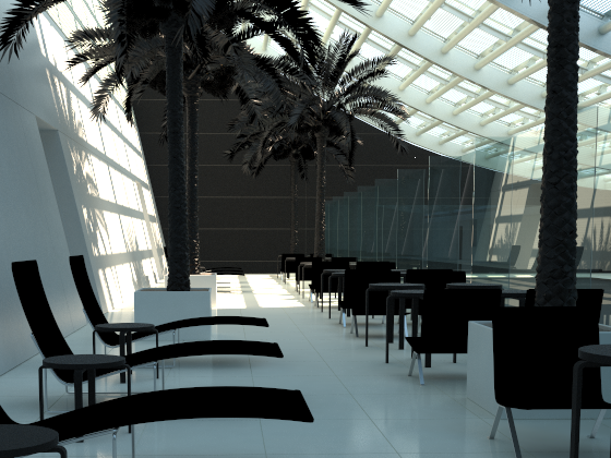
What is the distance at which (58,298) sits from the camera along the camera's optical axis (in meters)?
12.9

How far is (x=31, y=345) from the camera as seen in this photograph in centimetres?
1062

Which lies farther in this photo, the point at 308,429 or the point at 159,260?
the point at 159,260

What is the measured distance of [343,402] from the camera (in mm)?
7638

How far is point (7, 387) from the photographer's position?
328 inches

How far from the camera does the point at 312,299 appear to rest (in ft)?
66.1

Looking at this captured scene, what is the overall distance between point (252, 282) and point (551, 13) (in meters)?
22.4

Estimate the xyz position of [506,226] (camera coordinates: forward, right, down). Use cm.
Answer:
(1277, 264, -2)

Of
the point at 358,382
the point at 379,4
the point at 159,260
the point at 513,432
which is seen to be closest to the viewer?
the point at 513,432

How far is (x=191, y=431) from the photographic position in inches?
253

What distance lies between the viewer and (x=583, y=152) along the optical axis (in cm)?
994

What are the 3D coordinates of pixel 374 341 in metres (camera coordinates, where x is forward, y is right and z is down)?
(12.36, 0.90, 1.47)

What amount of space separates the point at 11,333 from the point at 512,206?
661 cm

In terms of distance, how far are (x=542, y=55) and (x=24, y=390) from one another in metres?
17.4

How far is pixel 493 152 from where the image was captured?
12763mm

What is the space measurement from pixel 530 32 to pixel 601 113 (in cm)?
1179

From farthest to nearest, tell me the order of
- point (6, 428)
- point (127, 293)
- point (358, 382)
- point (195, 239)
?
point (127, 293)
point (195, 239)
point (358, 382)
point (6, 428)

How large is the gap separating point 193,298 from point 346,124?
12958 mm

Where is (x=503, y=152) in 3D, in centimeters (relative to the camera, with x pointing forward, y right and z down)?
(1277, 257, -97)

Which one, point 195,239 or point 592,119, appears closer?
point 592,119

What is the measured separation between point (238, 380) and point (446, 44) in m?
17.6

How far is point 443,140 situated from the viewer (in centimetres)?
3696

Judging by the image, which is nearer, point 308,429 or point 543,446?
point 543,446
